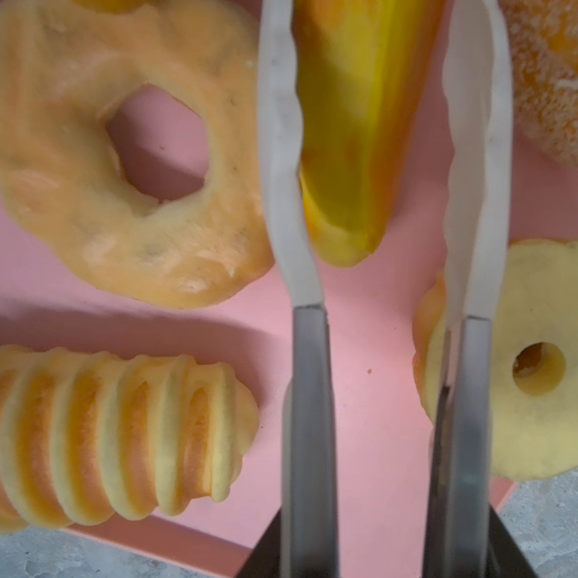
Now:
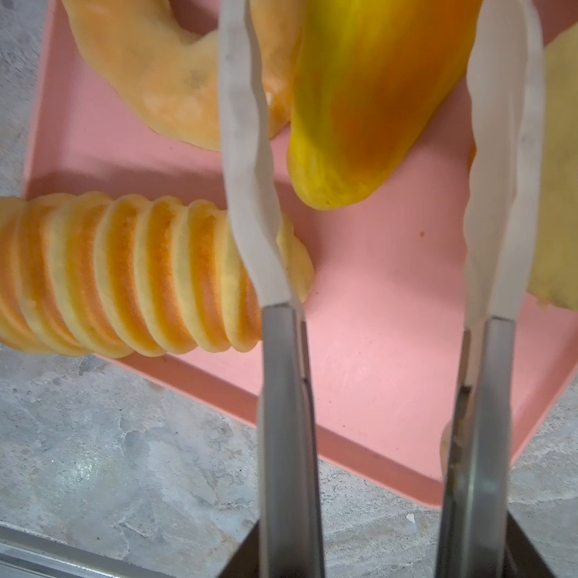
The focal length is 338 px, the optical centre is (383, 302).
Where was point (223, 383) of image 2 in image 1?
[155, 520]
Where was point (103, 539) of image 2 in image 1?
out of view
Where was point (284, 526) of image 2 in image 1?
on the gripper
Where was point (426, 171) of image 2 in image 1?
[375, 316]
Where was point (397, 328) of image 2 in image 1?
[345, 458]
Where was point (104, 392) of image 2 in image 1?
[7, 535]
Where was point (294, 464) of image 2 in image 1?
on the gripper
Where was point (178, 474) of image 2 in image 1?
out of view
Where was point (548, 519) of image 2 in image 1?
out of view
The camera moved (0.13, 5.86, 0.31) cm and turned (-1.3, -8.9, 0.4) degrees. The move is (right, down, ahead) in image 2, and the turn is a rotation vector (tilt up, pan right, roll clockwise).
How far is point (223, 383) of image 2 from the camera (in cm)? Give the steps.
Same point in image 1: (155, 520)
Lens distortion: small, but non-square pixels can throw off triangulation
Depth ~ 18.7 cm
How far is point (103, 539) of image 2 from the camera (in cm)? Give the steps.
Same point in image 1: out of view, so can't triangulate
Depth ~ 22.7 cm
